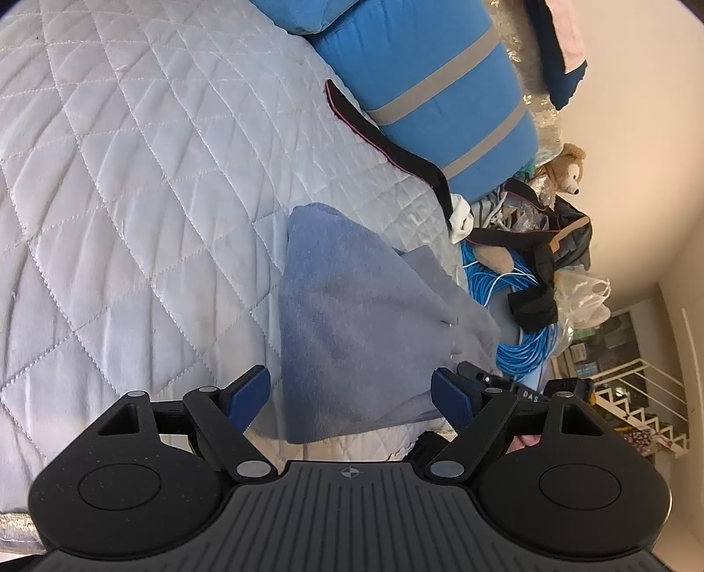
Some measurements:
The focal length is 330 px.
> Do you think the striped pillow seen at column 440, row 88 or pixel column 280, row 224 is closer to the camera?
pixel column 280, row 224
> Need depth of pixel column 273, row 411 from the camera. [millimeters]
181
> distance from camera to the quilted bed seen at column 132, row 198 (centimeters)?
13.4
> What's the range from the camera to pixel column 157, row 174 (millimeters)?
150
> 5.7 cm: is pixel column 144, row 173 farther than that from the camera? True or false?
true
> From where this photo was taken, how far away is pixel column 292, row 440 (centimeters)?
18.1
